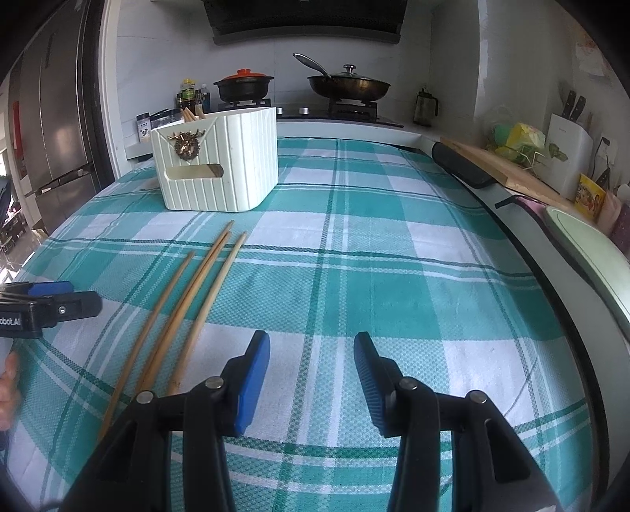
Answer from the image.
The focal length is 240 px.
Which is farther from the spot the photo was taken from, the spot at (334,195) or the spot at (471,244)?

The spot at (334,195).

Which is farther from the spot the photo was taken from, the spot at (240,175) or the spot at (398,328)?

The spot at (240,175).

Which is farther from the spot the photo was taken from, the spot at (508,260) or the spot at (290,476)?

The spot at (508,260).

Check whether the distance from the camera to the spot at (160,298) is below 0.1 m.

Nope.

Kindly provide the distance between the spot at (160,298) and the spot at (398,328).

Around 0.196 m.

